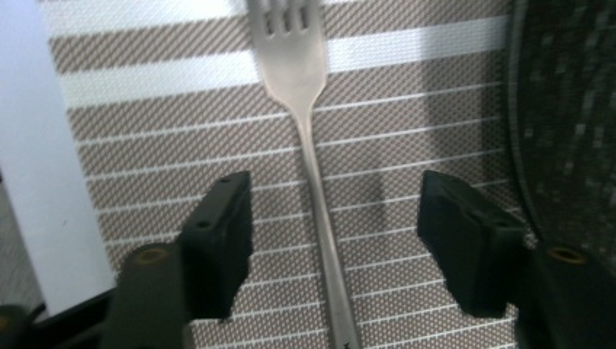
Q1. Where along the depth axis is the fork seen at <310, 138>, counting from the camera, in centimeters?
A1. 11.5 cm

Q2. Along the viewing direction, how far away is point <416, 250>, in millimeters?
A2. 129 mm

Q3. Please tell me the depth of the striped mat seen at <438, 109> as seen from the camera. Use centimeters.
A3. 11.8 cm

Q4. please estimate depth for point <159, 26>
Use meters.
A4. 0.105 m

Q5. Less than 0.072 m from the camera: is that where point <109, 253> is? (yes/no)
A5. no

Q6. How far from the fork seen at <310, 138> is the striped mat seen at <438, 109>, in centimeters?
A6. 4.9 cm

